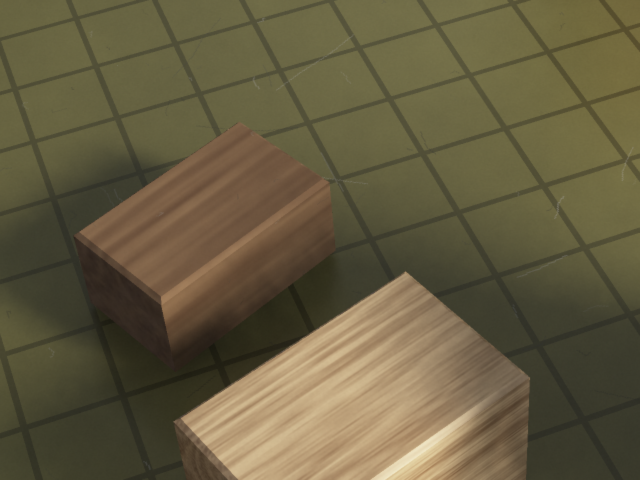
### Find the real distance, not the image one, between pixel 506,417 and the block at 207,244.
98 mm

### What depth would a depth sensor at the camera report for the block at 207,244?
417 mm

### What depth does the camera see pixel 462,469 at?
360 mm

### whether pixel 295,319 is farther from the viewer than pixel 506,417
Yes

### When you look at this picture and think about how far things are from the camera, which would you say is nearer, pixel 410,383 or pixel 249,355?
Pixel 410,383

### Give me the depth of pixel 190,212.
425 mm

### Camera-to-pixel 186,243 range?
417 mm

